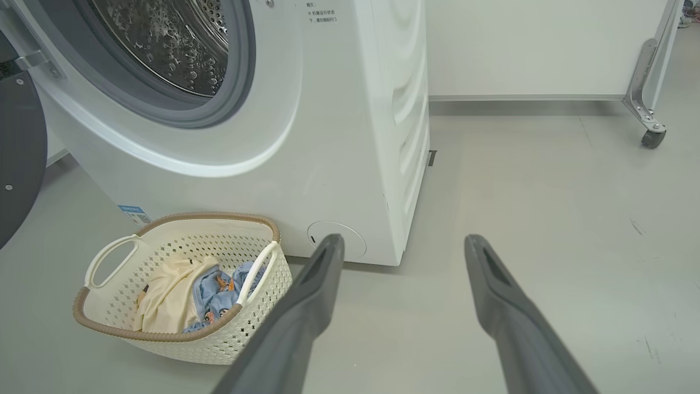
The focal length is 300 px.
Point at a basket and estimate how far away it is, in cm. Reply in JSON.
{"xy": [237, 238], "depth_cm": 55.8}
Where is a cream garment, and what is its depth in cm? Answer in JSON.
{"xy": [165, 312], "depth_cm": 48.7}
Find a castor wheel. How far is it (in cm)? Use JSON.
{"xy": [652, 138], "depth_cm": 75.7}
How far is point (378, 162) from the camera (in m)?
0.405
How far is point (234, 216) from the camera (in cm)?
53.3
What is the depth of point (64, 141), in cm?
50.0
